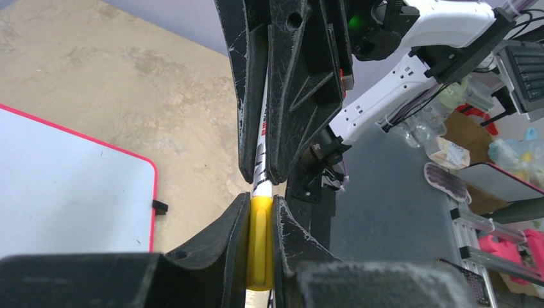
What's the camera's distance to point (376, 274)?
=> about 32 millimeters
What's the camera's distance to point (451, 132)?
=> about 1367 millimeters
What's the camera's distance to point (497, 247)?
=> about 766 millimeters
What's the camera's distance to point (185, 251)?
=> about 75 millimeters
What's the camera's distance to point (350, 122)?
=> about 529 millimeters
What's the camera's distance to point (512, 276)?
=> about 746 millimeters
